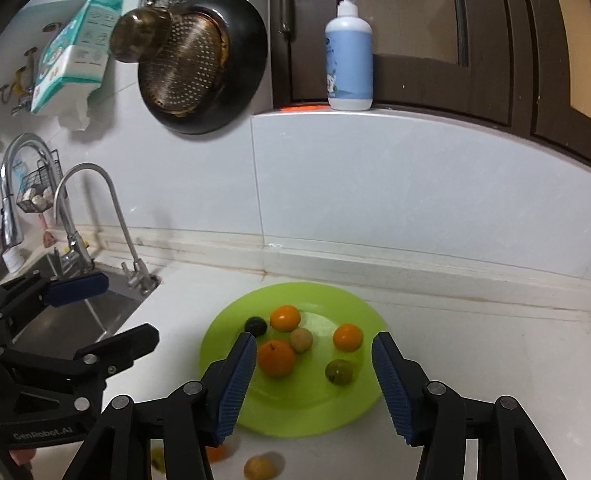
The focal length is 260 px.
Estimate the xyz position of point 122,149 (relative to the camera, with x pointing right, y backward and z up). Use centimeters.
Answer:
(-34.4, -41.4, 18.7)

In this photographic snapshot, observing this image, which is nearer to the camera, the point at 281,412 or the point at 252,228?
the point at 281,412

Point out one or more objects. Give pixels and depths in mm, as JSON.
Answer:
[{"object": "pump bottle", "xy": [349, 56], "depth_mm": 255}, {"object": "curved faucet", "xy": [120, 213], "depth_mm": 360}, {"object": "white countertop", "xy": [480, 357], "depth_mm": 238}]

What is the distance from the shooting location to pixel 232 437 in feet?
0.63

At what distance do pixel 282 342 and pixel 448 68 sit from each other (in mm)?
420

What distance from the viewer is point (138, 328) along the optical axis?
11.7 cm

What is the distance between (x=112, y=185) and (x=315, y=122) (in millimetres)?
320

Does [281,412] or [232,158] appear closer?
[281,412]

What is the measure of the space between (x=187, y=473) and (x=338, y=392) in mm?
221

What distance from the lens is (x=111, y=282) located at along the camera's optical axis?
0.46m

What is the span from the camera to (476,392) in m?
0.20

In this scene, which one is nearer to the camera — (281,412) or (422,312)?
(281,412)

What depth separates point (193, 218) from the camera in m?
0.44

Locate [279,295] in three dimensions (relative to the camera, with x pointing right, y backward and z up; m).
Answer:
(-0.022, -0.351, -0.076)

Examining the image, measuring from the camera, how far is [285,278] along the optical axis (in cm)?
41.4

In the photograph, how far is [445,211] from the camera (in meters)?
0.30

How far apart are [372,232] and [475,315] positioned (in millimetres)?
199

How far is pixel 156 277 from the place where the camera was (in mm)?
441
